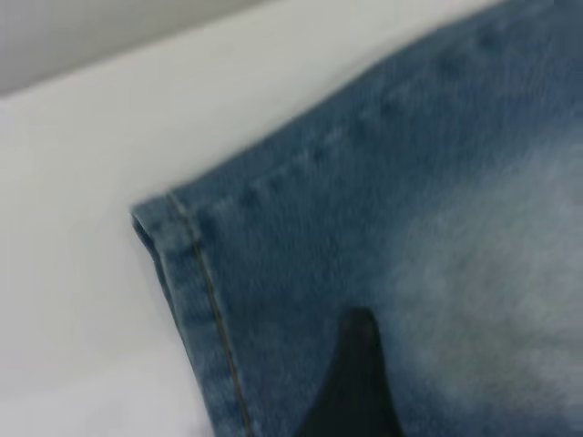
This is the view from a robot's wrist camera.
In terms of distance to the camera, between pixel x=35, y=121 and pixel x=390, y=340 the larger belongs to pixel x=35, y=121.
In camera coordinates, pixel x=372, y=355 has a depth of 10.4cm.
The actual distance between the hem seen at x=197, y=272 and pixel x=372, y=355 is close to 14.8cm.
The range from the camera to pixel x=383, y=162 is 24.9cm.
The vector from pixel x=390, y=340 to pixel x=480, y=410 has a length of 4.3cm.
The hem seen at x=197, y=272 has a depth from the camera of 24.0cm.
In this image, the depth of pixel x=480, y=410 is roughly 22.1cm.
